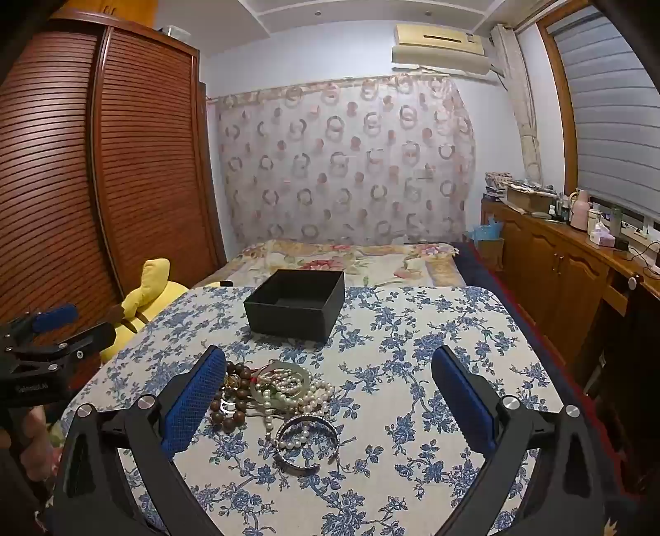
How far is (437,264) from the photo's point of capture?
1239 mm

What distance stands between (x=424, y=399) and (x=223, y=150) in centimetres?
251.1

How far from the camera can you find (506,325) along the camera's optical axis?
13.08 inches

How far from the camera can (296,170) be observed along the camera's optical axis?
2.079 m

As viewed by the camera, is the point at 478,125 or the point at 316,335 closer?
the point at 316,335

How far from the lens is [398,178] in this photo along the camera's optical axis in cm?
199.5

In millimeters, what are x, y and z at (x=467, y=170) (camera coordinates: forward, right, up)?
(1828, 1197, 937)

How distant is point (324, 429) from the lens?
0.738 ft

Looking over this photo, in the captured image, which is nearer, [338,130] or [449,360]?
[449,360]

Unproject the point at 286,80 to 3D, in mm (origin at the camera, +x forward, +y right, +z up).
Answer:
(1740, -378, 1767)

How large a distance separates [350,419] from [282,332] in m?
0.177

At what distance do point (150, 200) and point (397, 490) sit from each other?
1.242 m

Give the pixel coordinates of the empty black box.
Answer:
[295,305]

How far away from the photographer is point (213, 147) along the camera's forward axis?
1.999m

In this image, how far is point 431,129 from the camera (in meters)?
1.750

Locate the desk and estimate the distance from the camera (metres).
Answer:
[413,363], 0.297 metres

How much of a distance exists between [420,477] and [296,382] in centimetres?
17.1

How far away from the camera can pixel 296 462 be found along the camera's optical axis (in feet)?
0.624

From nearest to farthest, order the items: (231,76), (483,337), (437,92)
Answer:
(483,337)
(437,92)
(231,76)
